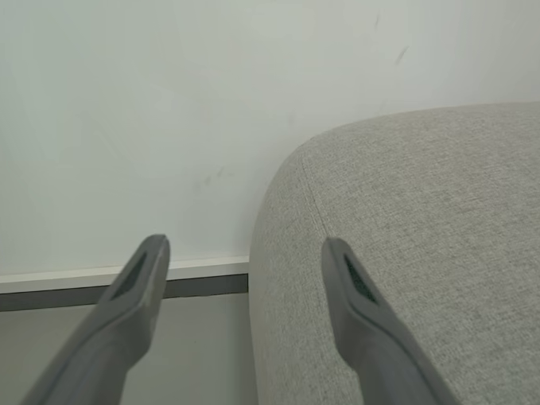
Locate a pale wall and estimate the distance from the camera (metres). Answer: <60, 65>, 0.377 m
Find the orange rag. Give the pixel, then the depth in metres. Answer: I can't spot any orange rag.
